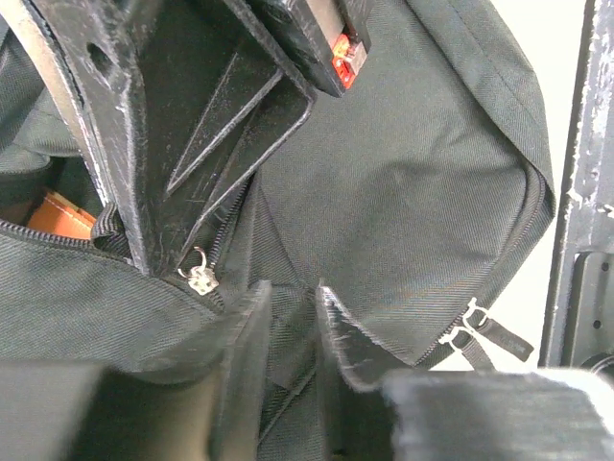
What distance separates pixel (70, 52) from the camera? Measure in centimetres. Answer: Estimated at 7.2 centimetres.
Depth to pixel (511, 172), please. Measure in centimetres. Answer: 26.3 centimetres from the camera.
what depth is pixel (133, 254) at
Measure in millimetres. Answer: I'd say 119 millimetres.
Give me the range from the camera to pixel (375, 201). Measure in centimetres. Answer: I'd say 25.0 centimetres.
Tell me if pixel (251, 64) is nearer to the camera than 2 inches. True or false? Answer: false
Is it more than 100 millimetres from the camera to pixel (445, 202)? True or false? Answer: true
